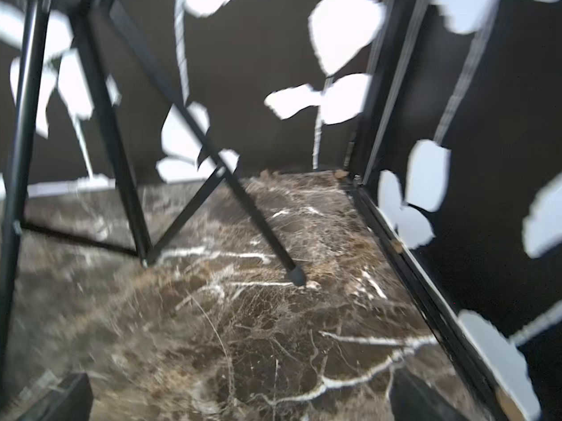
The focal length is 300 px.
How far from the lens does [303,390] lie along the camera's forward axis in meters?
0.271

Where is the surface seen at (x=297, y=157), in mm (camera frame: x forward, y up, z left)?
(549, 87, -25)

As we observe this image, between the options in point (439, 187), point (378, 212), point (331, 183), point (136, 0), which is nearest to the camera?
point (136, 0)

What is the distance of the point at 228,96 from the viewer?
45.4cm

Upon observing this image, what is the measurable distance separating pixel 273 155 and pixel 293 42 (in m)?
0.167

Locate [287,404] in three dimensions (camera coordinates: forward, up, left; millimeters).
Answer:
(261, -159, -4)

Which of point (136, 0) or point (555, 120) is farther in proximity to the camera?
point (136, 0)

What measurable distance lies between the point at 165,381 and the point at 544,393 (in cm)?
35.8

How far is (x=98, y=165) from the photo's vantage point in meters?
0.466

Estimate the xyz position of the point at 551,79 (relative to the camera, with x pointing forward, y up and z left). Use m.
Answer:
(0.297, 0.105, -0.229)

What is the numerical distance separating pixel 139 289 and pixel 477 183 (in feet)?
1.321

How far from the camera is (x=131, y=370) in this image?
262 millimetres

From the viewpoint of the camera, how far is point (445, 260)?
0.424 metres

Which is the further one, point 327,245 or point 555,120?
point 327,245

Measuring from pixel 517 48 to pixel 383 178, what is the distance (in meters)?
0.243

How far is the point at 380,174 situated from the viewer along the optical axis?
0.547m

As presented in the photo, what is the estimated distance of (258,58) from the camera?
0.434 m

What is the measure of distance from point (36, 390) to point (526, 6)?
553mm

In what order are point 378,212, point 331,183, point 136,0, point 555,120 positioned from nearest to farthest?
point 555,120 → point 136,0 → point 331,183 → point 378,212

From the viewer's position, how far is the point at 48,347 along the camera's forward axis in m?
0.265

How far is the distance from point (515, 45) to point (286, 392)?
0.372 meters

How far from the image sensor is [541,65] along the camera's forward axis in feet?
0.996
